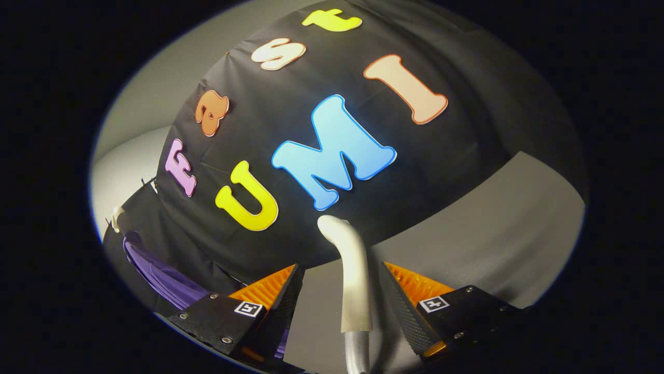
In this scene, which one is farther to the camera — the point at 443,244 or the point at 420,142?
the point at 420,142

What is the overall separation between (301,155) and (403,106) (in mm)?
372

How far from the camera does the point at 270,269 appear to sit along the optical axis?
2.506 ft

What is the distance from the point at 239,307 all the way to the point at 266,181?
58.7cm

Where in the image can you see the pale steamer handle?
[354,270]

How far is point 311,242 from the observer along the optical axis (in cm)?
67.5

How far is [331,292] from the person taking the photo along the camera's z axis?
25.4 centimetres

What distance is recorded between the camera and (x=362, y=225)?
0.601 m

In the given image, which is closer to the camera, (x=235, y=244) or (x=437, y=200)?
(x=437, y=200)

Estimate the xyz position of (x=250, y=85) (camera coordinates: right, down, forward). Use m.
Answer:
(-0.320, -0.455, 0.439)

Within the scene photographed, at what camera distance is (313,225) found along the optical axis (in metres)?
0.640

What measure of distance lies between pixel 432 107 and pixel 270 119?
1.743ft

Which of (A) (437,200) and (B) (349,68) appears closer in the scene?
(B) (349,68)

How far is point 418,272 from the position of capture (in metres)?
0.185

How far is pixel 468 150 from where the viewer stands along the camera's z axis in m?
0.441

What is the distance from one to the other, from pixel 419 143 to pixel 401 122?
9.3cm

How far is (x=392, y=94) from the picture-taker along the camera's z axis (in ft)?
1.344

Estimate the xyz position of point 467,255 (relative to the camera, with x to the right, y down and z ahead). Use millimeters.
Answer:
(161, 88, 150)
